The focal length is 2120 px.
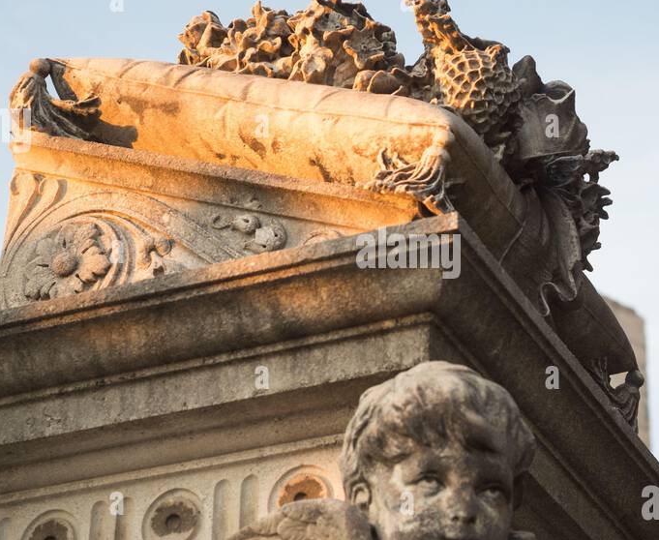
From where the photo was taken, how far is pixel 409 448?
3.60 m

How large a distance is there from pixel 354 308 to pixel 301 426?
0.27m

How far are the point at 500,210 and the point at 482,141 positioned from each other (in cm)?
15

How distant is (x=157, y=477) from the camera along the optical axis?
423cm

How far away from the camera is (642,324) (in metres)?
25.4

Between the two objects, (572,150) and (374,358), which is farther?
(572,150)

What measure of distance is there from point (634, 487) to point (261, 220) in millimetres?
1018

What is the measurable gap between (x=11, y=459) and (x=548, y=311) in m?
1.20

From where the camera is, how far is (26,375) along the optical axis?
4269 millimetres

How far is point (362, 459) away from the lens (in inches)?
145

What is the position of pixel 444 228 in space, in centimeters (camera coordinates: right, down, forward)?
(21, -8, 394)

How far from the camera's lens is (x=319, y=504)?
3711 mm

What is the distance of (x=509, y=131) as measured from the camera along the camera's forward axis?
4.62 meters

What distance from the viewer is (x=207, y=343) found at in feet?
13.5

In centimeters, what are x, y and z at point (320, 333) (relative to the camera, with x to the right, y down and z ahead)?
(-2, 12, 405)

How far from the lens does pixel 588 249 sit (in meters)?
4.78

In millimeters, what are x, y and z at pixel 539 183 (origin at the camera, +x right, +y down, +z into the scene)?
(466, -193, 4700)

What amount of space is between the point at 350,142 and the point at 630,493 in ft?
3.26

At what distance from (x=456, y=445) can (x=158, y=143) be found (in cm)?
136
